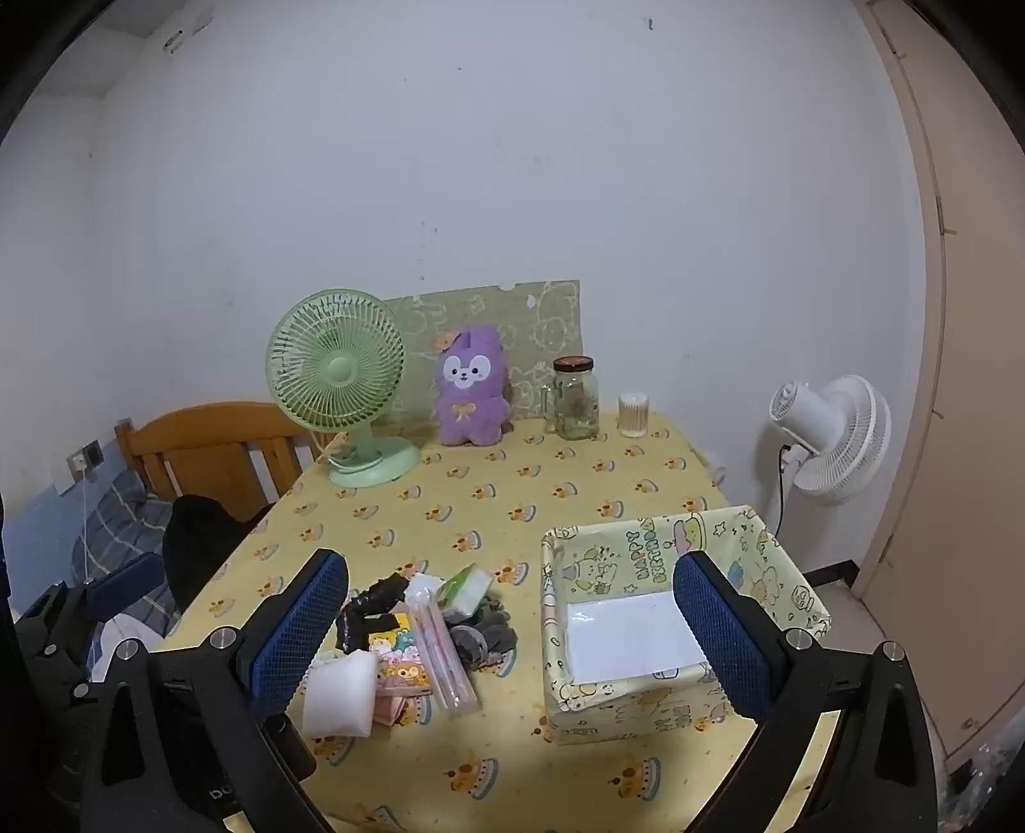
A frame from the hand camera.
Query: Passing an item from the spot of the purple plush to the spot of the white floor fan at pixel <838, 423>, which image direction does it move: right or left? Return JSON.
Result: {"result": "right"}
Query: If the image were mirrored left-to-right, which side would the white floor fan at pixel <838, 423> be on relative to the green fan at pixel <336, 351>, left or right? Return JSON.
Result: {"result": "left"}
